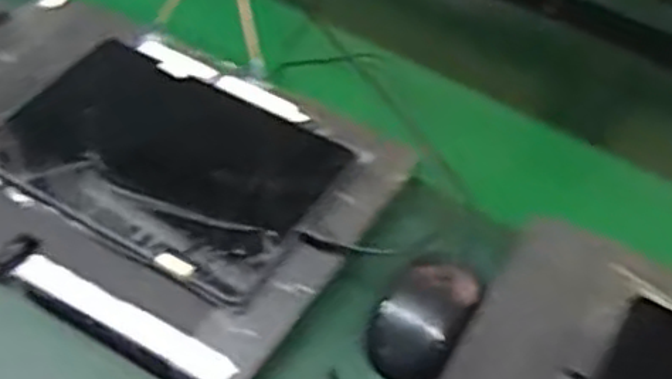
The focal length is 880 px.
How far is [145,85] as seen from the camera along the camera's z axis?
70.8 centimetres

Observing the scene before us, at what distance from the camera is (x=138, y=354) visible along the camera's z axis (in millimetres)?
583

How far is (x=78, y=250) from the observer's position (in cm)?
60.7

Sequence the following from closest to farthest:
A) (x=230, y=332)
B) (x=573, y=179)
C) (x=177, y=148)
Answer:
(x=230, y=332)
(x=177, y=148)
(x=573, y=179)

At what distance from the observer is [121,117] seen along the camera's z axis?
68.5cm

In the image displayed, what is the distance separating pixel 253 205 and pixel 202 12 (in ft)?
0.863

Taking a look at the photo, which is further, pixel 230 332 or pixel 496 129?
pixel 496 129

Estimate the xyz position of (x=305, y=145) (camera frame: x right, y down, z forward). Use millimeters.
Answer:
(-23, -33, 676)

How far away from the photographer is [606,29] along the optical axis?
0.888 m

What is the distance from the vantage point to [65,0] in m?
0.791

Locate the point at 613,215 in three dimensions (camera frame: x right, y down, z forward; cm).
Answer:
(23.9, 2.2, 76.6)

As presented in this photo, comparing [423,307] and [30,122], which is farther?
[30,122]

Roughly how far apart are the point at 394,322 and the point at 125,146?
0.795ft

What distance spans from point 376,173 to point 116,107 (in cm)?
21.0

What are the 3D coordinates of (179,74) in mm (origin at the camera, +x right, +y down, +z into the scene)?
(-127, -93, 719)

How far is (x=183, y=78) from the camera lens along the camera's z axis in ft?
2.352

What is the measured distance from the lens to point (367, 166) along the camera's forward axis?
2.206 ft

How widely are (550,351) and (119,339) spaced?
28.6 cm

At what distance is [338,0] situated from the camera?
948mm

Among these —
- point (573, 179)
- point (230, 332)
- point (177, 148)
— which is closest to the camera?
point (230, 332)

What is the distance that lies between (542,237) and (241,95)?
0.260 m

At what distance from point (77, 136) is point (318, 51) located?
9.68 inches

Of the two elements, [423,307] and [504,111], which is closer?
[423,307]
